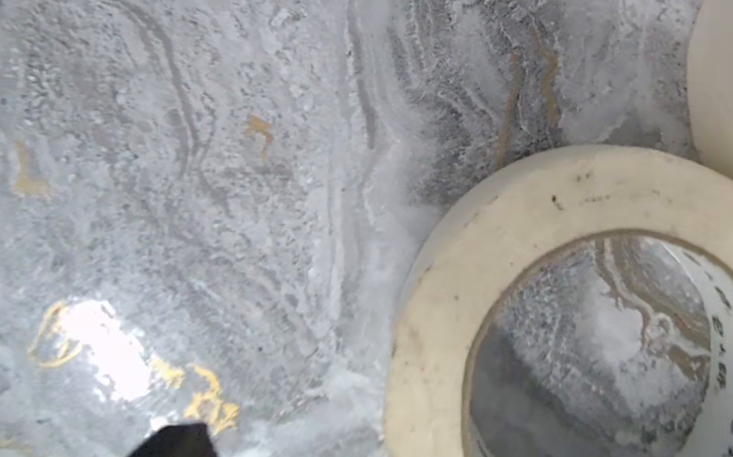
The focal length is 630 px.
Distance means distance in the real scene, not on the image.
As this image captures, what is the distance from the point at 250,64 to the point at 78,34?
46mm

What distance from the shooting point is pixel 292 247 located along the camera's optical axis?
18.9 centimetres

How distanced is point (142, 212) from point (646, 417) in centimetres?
15.5

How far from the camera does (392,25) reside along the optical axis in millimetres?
179

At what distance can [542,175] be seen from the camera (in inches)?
5.71

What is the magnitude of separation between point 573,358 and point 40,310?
0.484 ft

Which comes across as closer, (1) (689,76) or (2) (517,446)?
(1) (689,76)

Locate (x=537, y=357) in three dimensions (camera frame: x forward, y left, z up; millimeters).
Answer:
(187, -51, -35)

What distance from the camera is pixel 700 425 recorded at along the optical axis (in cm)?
18.3

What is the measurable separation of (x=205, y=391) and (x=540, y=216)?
0.345ft

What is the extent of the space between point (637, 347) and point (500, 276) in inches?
2.54

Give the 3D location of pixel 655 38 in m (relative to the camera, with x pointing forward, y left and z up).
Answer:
(0.172, -0.087, 0.053)

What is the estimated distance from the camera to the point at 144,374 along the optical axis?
0.197m

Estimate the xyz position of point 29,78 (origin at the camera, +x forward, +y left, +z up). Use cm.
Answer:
(19.0, 8.9, 4.0)

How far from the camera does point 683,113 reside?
17.4 centimetres

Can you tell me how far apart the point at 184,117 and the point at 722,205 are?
0.146 m

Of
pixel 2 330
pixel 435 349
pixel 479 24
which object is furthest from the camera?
pixel 2 330

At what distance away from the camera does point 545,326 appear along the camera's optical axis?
0.609ft

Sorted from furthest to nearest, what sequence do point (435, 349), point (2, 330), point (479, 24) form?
point (2, 330), point (479, 24), point (435, 349)

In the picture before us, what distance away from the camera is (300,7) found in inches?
7.11

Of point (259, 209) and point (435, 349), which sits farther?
point (259, 209)

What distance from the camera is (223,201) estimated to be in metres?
0.189

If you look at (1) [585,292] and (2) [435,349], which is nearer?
(2) [435,349]
